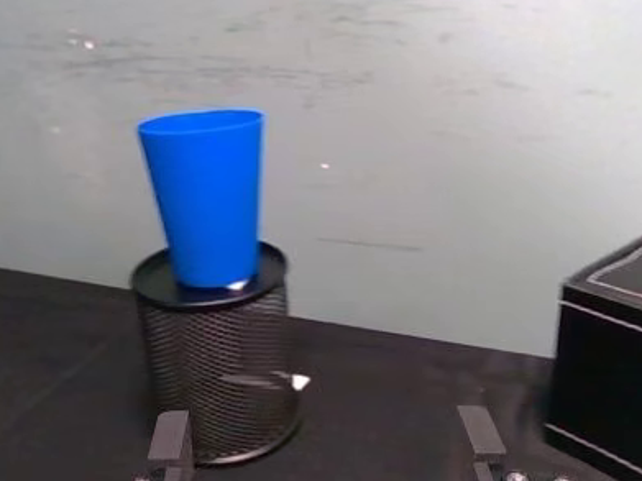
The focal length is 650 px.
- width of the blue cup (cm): 5.0
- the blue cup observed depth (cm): 29.7
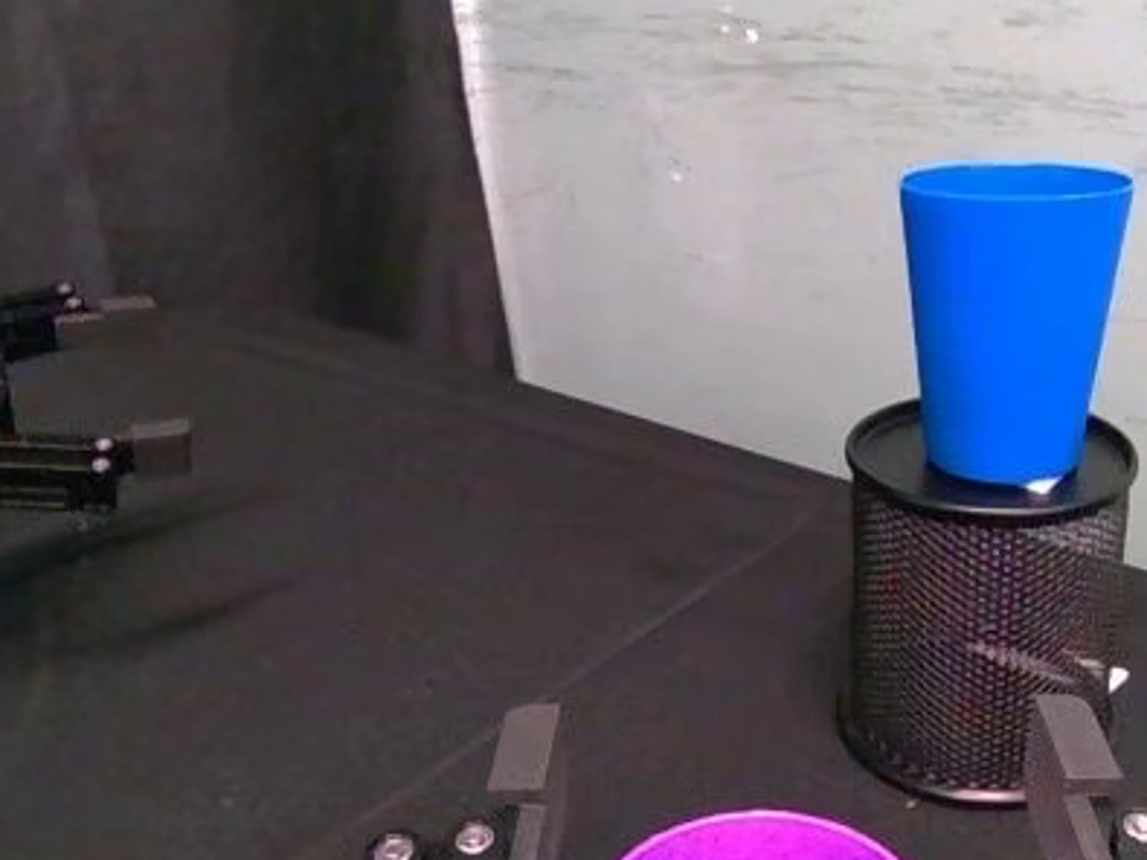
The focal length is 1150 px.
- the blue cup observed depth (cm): 29.0
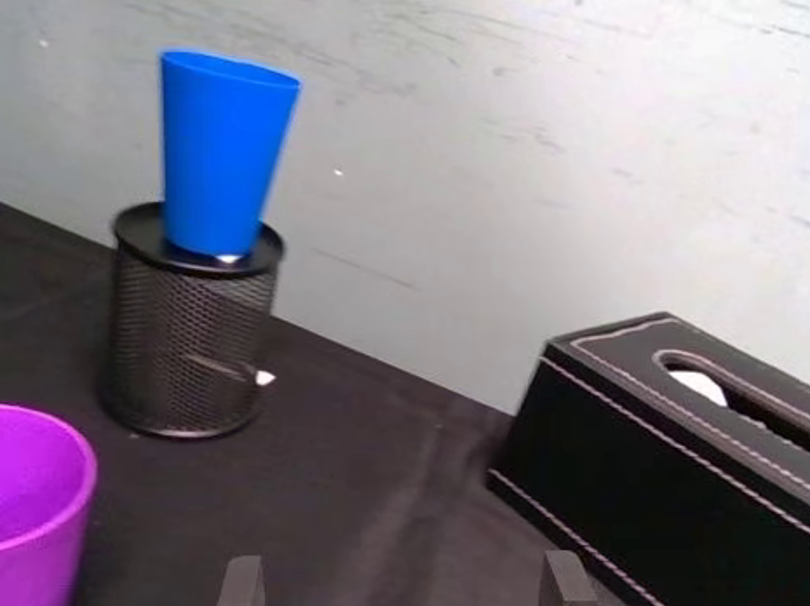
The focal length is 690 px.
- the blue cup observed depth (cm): 28.3
